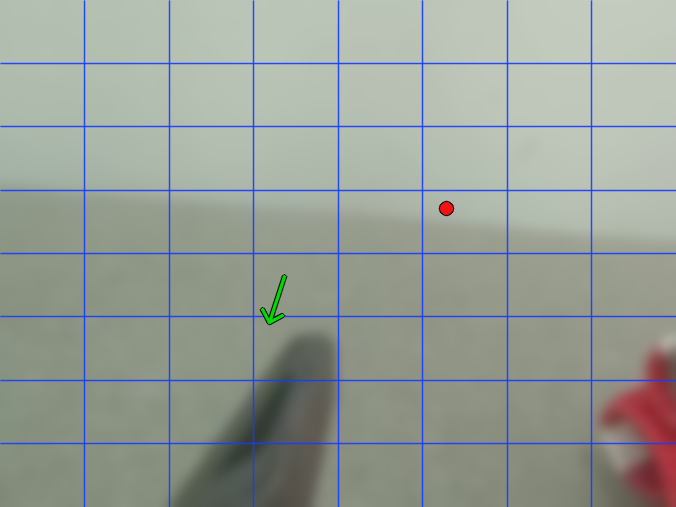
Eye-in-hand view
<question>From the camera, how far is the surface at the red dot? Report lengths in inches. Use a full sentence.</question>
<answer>Relative to the camera, the surface at the red dot sits at a depth of 26.1 inches.</answer>
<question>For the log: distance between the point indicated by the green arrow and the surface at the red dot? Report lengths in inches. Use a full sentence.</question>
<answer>Measured in 3D, the distance from the point indicated by the green arrow to the surface at the red dot is 13.0 inches.</answer>
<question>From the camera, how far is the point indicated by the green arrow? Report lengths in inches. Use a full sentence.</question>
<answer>From the viewpoint of this photo, the point indicated by the green arrow is 14.1 inches away.</answer>
